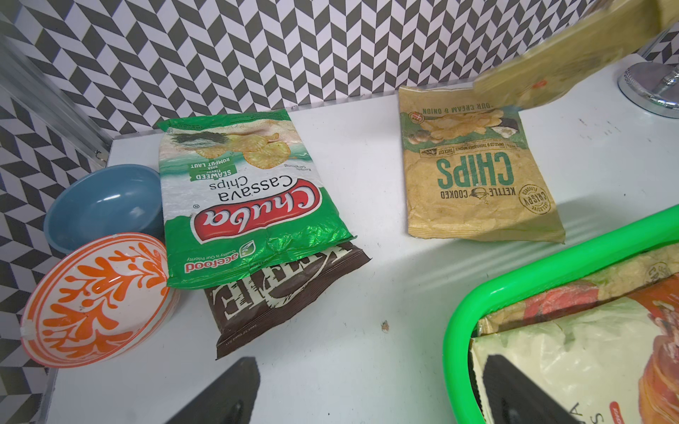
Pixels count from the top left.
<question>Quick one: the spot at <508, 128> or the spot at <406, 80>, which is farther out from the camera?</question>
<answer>spot at <406, 80></answer>
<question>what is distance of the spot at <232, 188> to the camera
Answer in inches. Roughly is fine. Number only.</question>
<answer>12</answer>
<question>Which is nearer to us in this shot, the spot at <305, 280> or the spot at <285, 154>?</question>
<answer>spot at <305, 280></answer>
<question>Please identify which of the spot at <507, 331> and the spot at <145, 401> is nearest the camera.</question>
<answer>spot at <507, 331></answer>
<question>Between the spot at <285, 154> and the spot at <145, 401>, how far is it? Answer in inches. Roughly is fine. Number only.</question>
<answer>12</answer>
